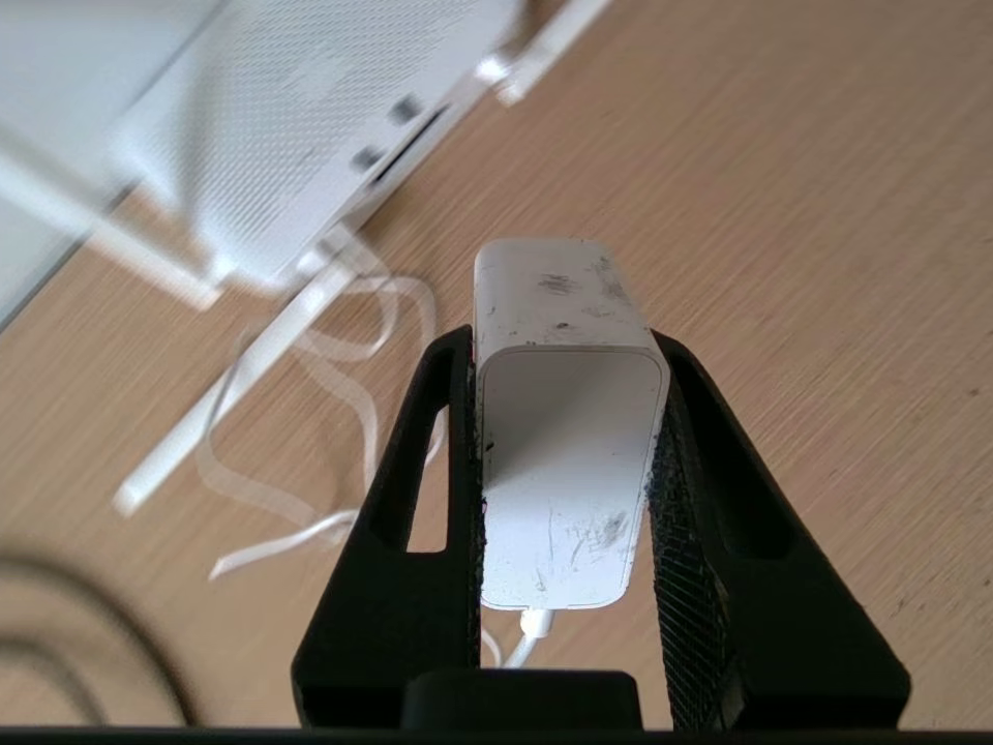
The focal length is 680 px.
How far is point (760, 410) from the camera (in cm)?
33.5
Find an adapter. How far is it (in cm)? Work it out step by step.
Pixel: (566, 436)
Opposite edges: (478, 425), (661, 420)
Apparent span = sqrt((661 - 478)^2 + (425 - 420)^2) = 183 px
True span: about 2.9 cm
Depth = focal length * true span / apparent span = 680 * 2.9 / 183 = 10.8 cm
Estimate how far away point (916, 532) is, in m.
0.320
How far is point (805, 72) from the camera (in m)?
0.348
